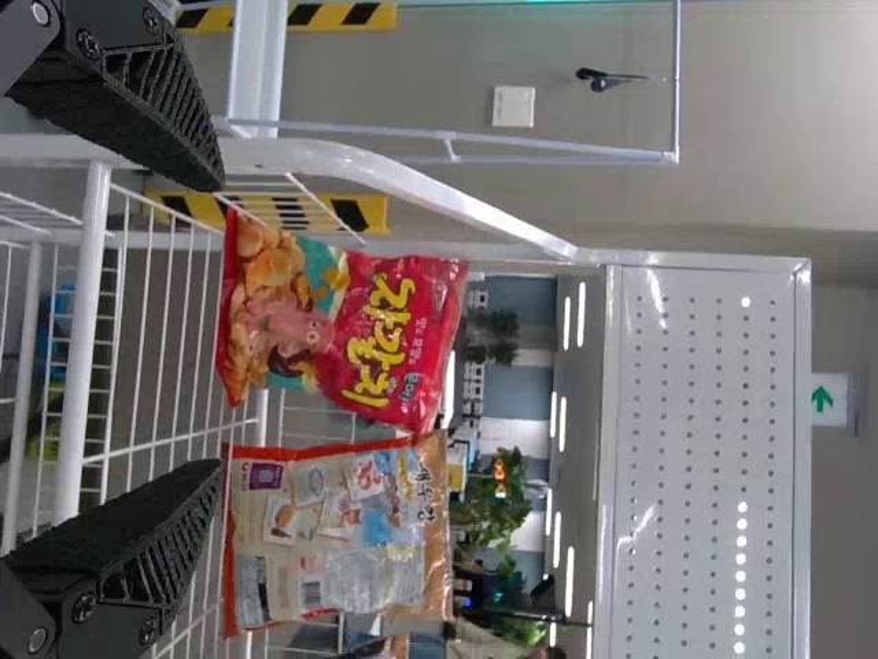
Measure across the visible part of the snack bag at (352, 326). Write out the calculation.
True size: about 20.6 cm
Opposite edges: (223, 306), (452, 343)
Size in pixels = sqrt((452 - 223)^2 + (343 - 306)^2) = 232 px
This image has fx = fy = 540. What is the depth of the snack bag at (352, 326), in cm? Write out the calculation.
Distance from the camera = focal length * true size / size in pixels = 540 * 20.6 / 232 = 47.9 cm
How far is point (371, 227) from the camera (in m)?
1.613
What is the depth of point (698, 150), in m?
1.491
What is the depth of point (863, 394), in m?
2.123
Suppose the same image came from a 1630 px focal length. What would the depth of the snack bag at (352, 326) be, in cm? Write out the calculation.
Distance from the camera = focal length * true size / size in pixels = 1630 * 20.6 / 232 = 144.7 cm
